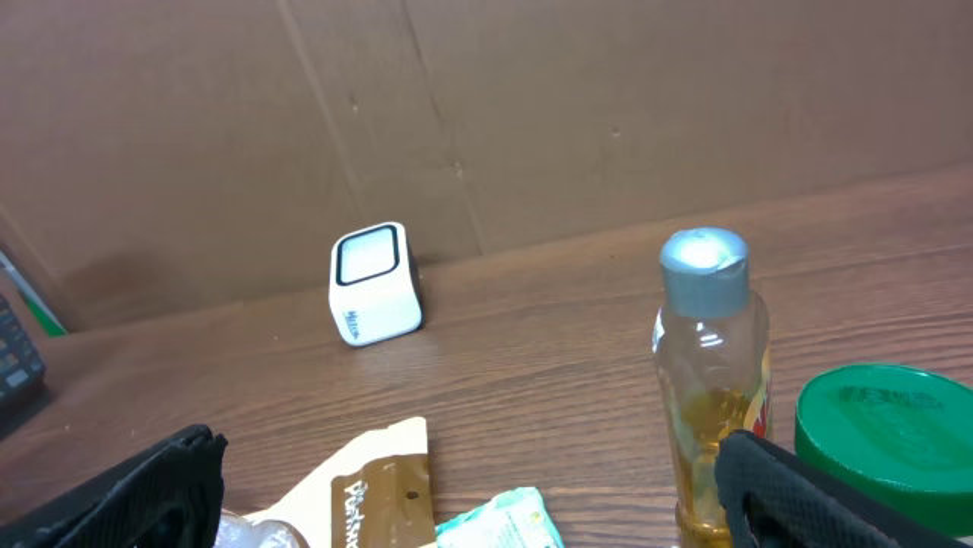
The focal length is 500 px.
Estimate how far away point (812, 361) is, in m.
0.329
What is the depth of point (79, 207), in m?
0.762
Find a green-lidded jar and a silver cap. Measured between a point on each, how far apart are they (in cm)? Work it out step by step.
Green-lidded jar: pixel (891, 434), depth: about 18.4 cm
Silver cap: pixel (706, 276), depth: about 17.6 cm
Difference across the image: about 9.5 cm
Depth difference = 18.4 - 17.6 = 0.8 cm
Total distance = sqrt(difference across the image^2 + depth difference^2) = sqrt(9.5^2 + 0.8^2) = 9.5 cm
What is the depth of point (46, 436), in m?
0.551
